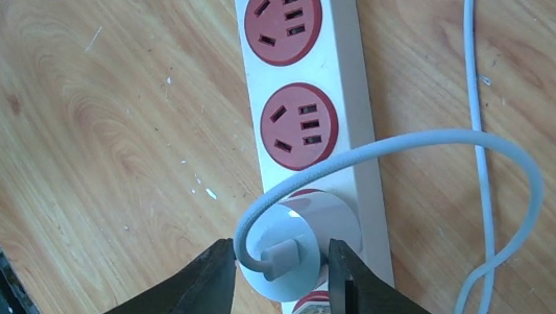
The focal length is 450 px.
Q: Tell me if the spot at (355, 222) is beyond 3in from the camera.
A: Yes
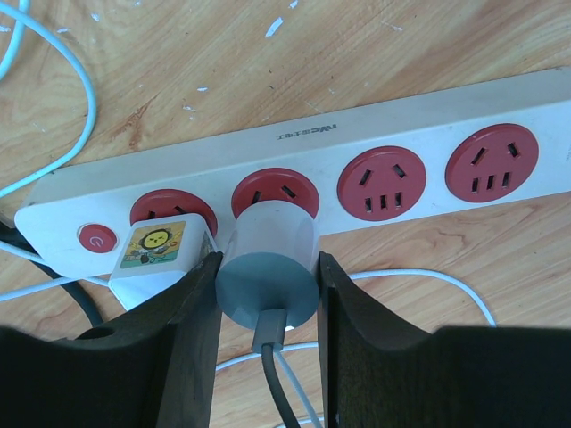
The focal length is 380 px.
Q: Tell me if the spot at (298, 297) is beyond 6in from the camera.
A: No
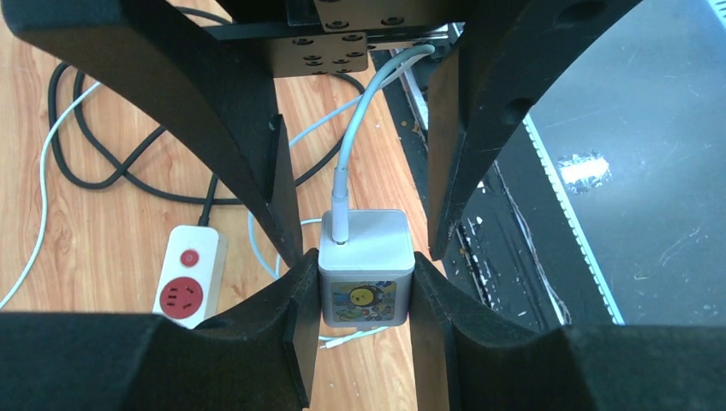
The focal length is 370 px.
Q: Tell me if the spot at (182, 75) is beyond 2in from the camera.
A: Yes
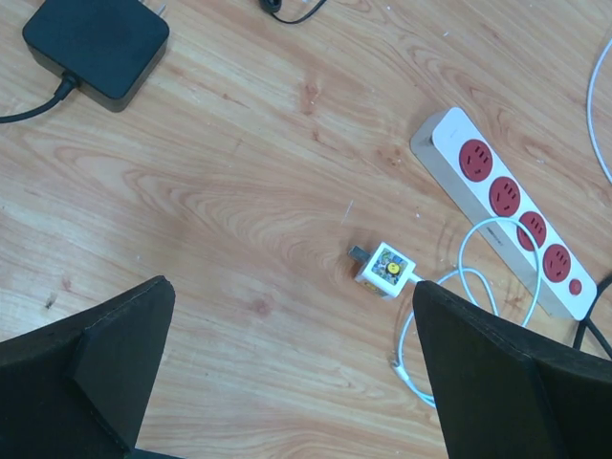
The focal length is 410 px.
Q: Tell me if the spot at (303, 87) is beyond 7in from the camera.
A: Yes
